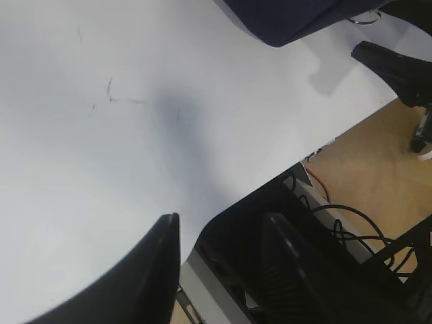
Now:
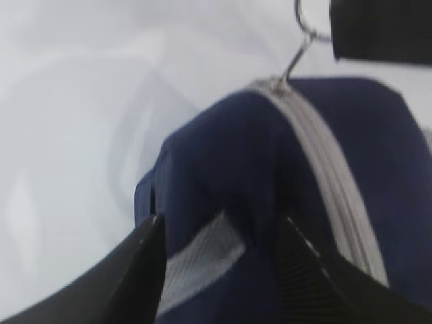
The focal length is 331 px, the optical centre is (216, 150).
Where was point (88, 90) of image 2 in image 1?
out of view
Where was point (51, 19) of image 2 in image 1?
out of view
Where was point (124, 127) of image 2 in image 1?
out of view
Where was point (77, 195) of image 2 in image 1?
out of view
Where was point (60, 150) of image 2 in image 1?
out of view
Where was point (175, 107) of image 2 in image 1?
out of view
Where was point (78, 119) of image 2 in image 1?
out of view
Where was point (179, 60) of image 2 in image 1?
out of view
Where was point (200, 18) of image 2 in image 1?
out of view
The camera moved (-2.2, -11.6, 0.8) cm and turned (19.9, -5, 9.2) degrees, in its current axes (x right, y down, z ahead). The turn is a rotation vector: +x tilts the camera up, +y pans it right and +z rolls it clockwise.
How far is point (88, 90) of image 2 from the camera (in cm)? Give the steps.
Same point in image 1: out of view, so can't triangulate
Depth by eye ≈ 34.0 cm
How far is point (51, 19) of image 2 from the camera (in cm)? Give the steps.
Same point in image 1: out of view, so can't triangulate
Depth by eye ≈ 35.4 cm
